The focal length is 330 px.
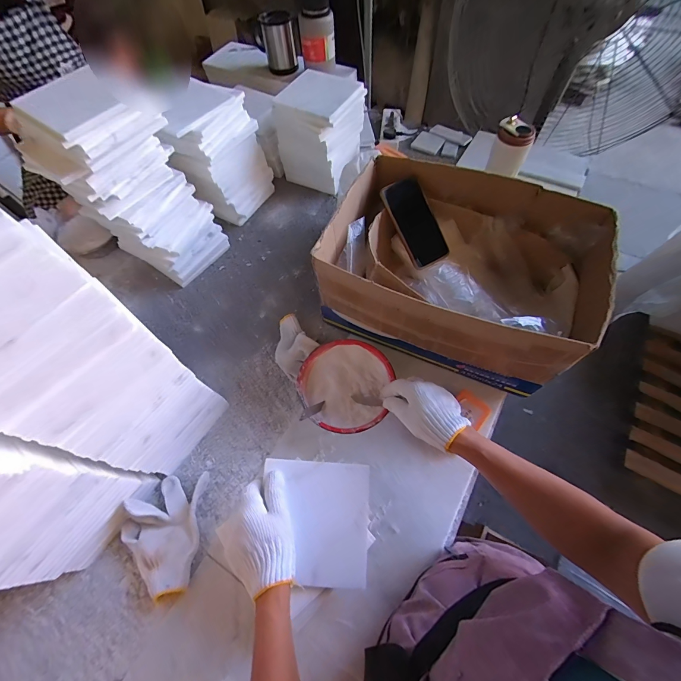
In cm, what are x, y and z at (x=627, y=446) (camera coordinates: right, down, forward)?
(97.0, 35.9, 112.4)

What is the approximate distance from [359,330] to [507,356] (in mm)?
262

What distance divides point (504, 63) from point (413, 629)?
4.852 feet

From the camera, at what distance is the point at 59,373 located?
0.33 meters

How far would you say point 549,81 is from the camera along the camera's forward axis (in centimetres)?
98.6

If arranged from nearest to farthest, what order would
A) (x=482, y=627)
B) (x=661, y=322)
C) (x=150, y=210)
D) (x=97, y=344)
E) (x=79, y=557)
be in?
(x=482, y=627)
(x=97, y=344)
(x=79, y=557)
(x=150, y=210)
(x=661, y=322)

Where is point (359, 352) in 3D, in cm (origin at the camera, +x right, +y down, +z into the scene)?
(3.4, 2.2, 60.8)

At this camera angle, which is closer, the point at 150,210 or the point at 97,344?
the point at 97,344

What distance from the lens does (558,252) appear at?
1.933ft

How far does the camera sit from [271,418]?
612 millimetres

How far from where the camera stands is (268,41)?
89.4cm

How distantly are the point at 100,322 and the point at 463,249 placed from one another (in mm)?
602

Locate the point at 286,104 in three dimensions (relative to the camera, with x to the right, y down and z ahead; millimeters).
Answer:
(-116, -508, 717)

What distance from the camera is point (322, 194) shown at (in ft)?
2.91

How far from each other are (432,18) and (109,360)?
214.8 cm

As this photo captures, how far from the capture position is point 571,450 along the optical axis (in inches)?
47.25

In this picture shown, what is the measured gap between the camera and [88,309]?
310mm

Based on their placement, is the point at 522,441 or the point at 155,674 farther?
the point at 522,441

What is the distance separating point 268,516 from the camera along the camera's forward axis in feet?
1.39

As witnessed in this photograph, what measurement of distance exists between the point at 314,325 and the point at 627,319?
3.983 feet

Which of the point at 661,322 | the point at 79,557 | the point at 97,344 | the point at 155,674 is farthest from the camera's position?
the point at 661,322

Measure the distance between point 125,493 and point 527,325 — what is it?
2.216 feet

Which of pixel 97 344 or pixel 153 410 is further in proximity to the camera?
pixel 153 410
